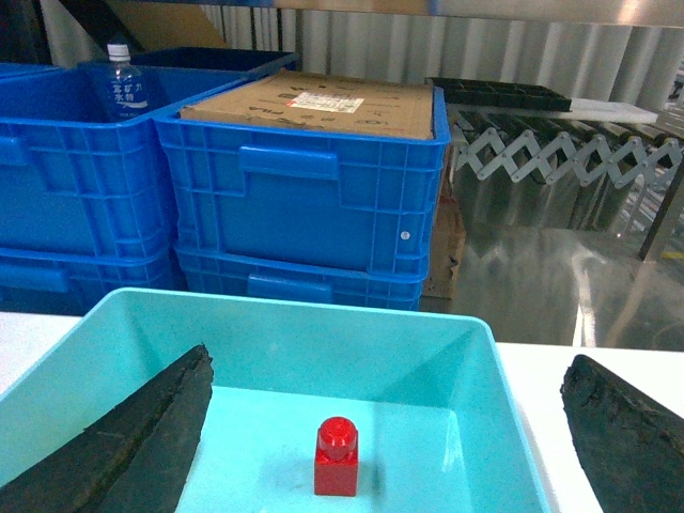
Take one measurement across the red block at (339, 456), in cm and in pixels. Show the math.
Real size ≈ 3.0 cm
Edges: (315, 456), (358, 456)
Size in pixels = 358 - 315 = 43 px
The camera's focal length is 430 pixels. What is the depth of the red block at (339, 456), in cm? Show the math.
Distance = focal length × real size / size in pixels = 430 × 3.0 / 43 = 30.0 cm
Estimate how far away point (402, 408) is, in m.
0.387
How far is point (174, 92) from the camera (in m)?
0.787
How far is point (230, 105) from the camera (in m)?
0.536
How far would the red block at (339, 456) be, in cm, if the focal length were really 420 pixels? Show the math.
Distance = focal length × real size / size in pixels = 420 × 3.0 / 43 = 29.3 cm
